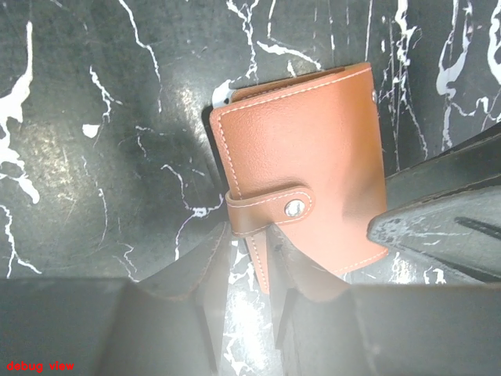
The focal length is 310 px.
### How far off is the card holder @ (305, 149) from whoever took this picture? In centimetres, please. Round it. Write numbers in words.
fourteen centimetres

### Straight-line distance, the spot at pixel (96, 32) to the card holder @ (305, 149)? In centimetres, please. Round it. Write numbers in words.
nine centimetres

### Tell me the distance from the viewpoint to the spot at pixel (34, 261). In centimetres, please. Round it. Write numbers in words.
thirteen centimetres

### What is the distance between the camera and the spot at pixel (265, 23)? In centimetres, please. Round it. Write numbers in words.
thirteen centimetres

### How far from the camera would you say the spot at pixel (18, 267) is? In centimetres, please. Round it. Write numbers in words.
twelve centimetres

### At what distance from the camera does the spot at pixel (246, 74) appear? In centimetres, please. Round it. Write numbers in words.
thirteen centimetres

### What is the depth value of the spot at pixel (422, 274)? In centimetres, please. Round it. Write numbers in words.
twenty-two centimetres

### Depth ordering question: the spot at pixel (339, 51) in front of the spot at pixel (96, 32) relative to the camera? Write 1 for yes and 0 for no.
0

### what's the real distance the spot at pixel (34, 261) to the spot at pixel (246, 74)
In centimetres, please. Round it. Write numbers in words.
twelve centimetres

